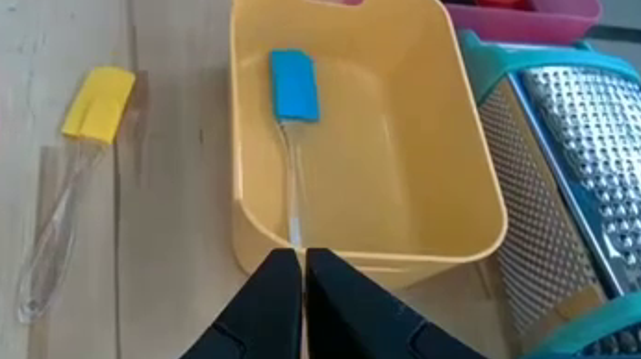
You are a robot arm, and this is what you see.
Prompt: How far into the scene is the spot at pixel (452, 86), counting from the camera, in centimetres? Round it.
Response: 39 centimetres

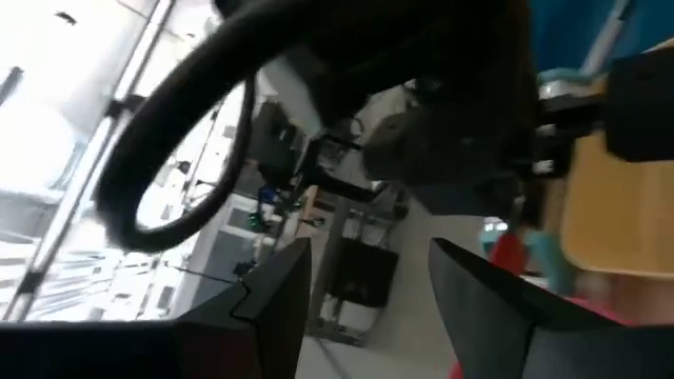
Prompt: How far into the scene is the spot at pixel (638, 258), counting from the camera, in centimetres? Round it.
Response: 32 centimetres

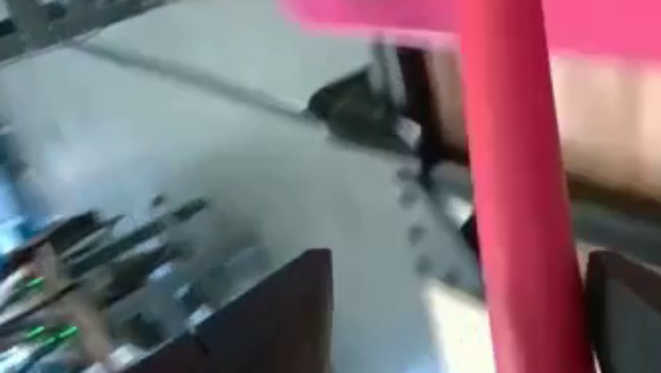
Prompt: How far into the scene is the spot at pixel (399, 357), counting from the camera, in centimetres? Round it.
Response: 264 centimetres

